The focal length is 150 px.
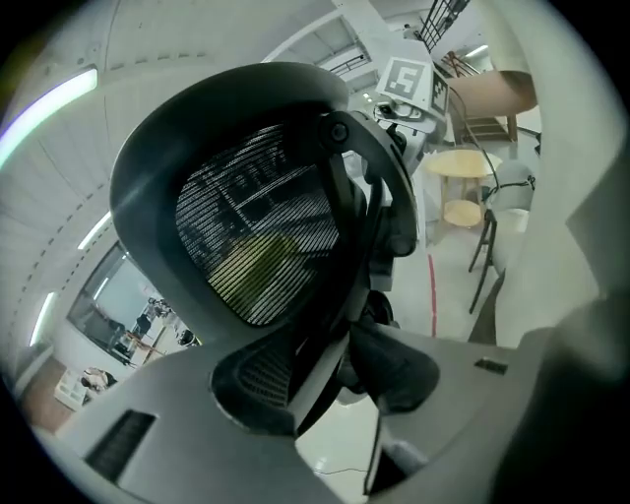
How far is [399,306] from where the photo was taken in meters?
1.036

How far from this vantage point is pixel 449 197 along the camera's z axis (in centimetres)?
116.3

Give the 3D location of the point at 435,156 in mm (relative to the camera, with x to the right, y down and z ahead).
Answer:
(992, -810, 938)

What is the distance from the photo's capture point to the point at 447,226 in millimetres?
1232

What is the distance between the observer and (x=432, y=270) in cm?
107.5

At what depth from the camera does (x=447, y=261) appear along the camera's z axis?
3.444ft

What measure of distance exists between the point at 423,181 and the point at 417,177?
0.520 metres

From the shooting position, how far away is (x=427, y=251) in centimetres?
119.5

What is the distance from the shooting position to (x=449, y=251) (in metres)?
1.087

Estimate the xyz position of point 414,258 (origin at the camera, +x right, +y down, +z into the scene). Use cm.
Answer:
(87.7, 6.5, 121.8)

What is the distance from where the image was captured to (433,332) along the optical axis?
806 millimetres

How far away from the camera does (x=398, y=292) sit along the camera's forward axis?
110.9cm

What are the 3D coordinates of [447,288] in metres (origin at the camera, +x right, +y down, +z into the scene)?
(1.006, 0.295, 0.930)
